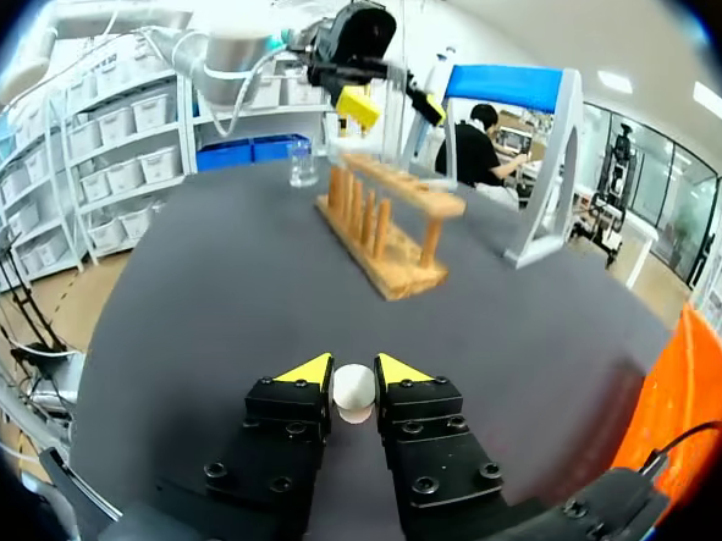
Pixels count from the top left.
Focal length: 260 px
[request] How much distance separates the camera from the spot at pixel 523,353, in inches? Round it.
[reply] roughly 7 in
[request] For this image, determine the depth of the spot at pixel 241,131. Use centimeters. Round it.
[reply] roughly 190 cm
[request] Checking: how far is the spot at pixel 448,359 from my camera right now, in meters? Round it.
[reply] roughly 0.18 m
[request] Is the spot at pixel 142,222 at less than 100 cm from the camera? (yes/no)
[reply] no
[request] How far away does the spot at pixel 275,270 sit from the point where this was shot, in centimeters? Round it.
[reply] roughly 26 cm
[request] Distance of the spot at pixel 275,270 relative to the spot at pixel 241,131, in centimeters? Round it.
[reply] roughly 228 cm
